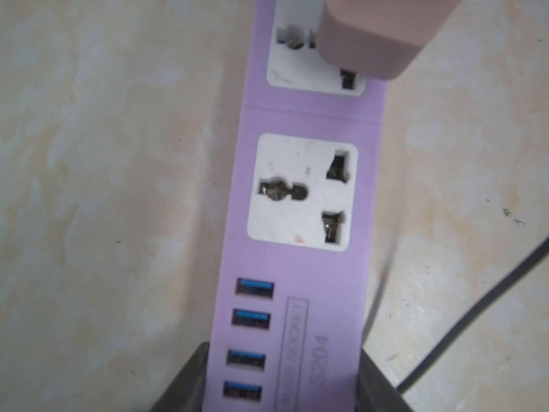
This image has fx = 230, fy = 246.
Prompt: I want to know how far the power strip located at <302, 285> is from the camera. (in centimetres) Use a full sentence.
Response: The power strip located at <302, 285> is at a depth of 7.1 centimetres.

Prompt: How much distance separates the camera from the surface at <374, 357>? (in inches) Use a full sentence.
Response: From the viewpoint of this photo, the surface at <374, 357> is 3.8 inches away.

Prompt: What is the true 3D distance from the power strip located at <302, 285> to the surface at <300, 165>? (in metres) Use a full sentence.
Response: The power strip located at <302, 285> and the surface at <300, 165> are 0.035 metres apart.

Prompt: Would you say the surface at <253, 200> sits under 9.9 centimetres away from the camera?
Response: yes

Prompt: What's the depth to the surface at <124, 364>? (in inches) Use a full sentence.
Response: From the lens, the surface at <124, 364> is about 3.6 inches away.

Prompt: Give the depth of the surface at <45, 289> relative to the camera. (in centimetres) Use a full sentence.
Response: The surface at <45, 289> lies at roughly 9.6 centimetres from the camera.

